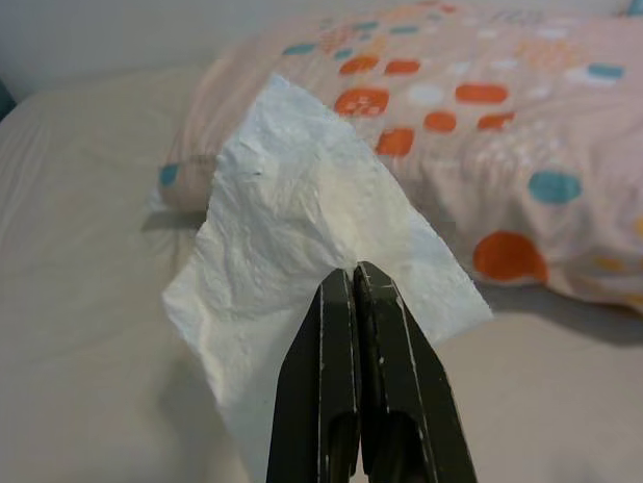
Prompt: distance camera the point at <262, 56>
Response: Its depth is about 46 cm.

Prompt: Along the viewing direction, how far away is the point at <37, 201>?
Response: Around 59 cm.

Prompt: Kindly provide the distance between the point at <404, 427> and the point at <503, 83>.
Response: They're about 33 cm apart.

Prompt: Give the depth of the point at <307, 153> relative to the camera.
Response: Estimated at 14 cm.

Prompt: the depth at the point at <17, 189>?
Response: The depth is 62 cm.

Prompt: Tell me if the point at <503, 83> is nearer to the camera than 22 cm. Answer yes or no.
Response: no

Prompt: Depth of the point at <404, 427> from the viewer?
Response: About 7 cm from the camera.

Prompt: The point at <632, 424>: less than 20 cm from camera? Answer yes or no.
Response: no

